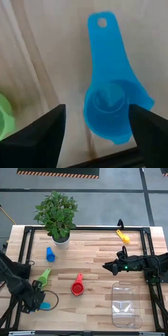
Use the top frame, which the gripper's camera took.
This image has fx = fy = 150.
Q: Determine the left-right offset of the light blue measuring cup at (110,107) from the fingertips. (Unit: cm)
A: 1.8 centimetres right
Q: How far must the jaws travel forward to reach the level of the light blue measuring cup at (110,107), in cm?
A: roughly 5.6 centimetres
